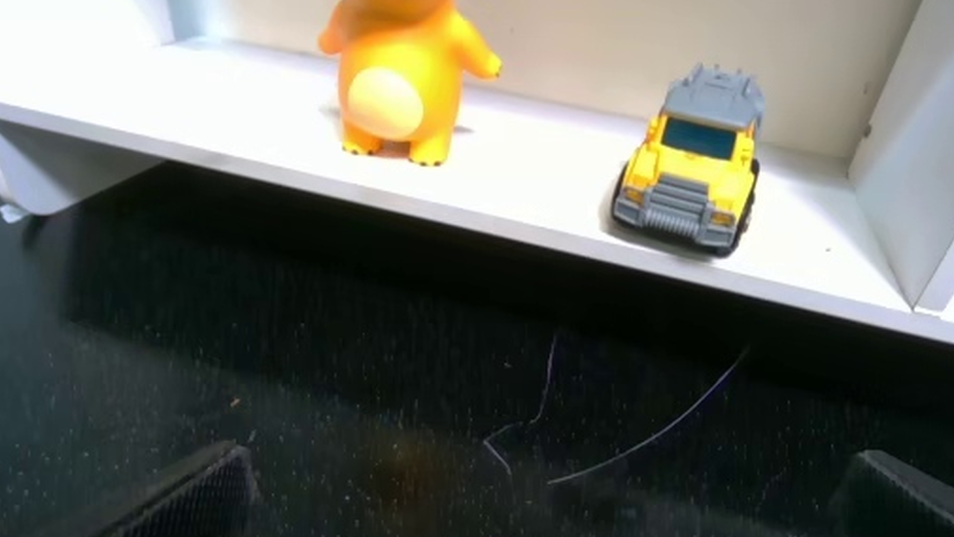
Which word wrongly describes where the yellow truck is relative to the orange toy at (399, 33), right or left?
left
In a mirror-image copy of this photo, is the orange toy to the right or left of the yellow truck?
right
